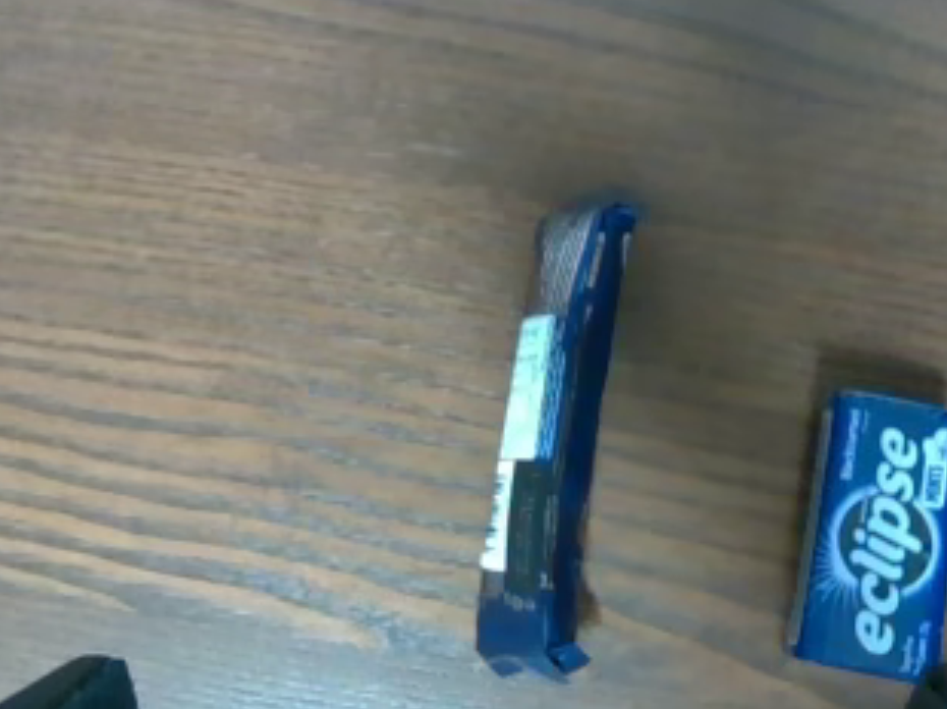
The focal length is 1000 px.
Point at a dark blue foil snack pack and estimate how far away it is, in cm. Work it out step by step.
Pixel: (536, 542)
Edge pixels: (526, 667), (580, 206)
Apparent span = sqrt((580 - 526)^2 + (667 - 206)^2) = 464 px
Real span: about 13.3 cm
Distance = focal length * real span / apparent span = 1000 * 13.3 / 464 = 28.7 cm
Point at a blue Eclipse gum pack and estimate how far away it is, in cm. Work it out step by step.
Pixel: (866, 618)
Edge pixels: (860, 669), (903, 400)
Apparent span = sqrt((903 - 860)^2 + (669 - 400)^2) = 272 px
Real span: about 7.5 cm
Distance = focal length * real span / apparent span = 1000 * 7.5 / 272 = 27.6 cm
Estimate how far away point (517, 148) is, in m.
0.32
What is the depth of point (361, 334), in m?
0.31
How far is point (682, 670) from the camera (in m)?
0.29
